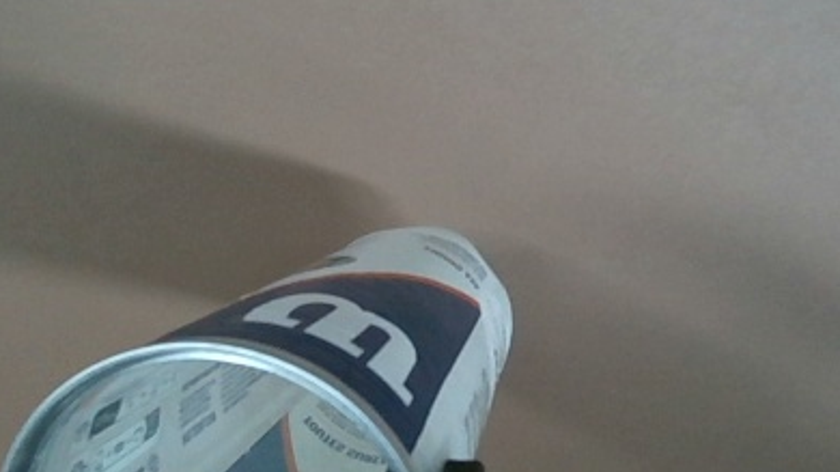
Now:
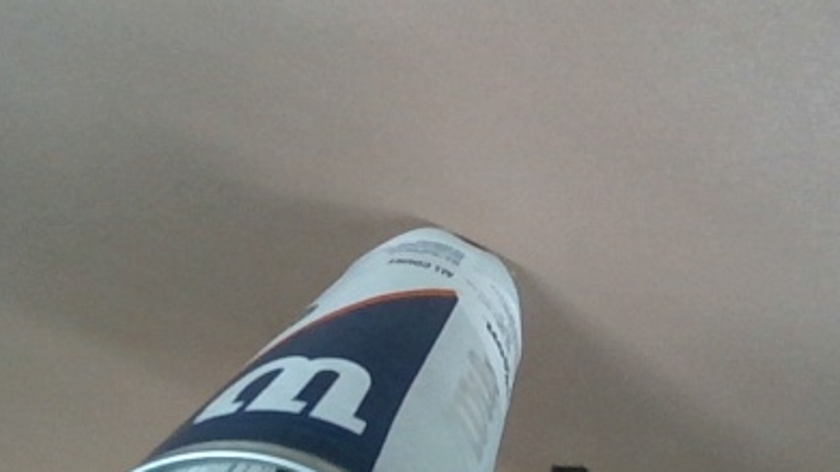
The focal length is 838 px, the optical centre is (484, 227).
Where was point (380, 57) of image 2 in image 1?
[205, 106]
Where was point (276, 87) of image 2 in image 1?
[108, 135]
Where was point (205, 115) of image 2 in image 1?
[38, 163]
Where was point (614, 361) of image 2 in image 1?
hidden
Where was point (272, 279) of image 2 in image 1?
[117, 304]
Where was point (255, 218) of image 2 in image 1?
[96, 252]
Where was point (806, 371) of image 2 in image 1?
[572, 337]
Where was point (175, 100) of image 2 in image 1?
[5, 150]
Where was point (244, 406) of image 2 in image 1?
moved
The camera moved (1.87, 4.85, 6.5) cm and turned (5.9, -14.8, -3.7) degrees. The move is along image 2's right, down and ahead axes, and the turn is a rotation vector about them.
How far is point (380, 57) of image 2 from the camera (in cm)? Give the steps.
In image 1: (205, 106)
Lens distortion: small
Without the rotation = (205, 106) rotated by (-5.9, 14.8, 3.7) degrees = (438, 187)
Parallax in y = 187 - 57 = 130 px
Pixels from centre = 187 - 227 = -40 px
Depth = (focal length × move down - pixels from centre × move ahead) / parallax = (838 × 4.85 - (-40) × 6.5) / 130 = (4064.3 - (-260)) / 130 = 4324.3 / 130 = 33.3 cm
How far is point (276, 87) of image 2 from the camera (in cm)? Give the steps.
In image 1: (108, 135)
Lens distortion: small
Without the rotation = (108, 135) rotated by (-5.9, 14.8, 3.7) degrees = (351, 210)
Parallax in y = 210 - 87 = 123 px
Pixels from centre = 210 - 227 = -17 px
Depth = (focal length × move down - pixels from centre × move ahead) / parallax = (838 × 4.85 - (-17) × 6.5) / 123 = (4064.3 - (-110.5)) / 123 = 4174.8 / 123 = 33.9 cm
